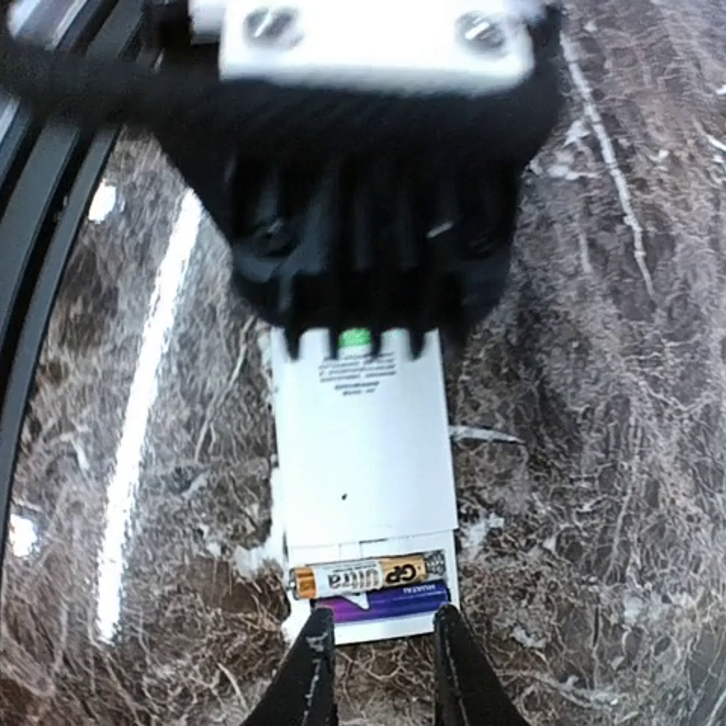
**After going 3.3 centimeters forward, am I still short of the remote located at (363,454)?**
yes

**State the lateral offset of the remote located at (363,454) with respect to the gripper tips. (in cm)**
left by 0.6

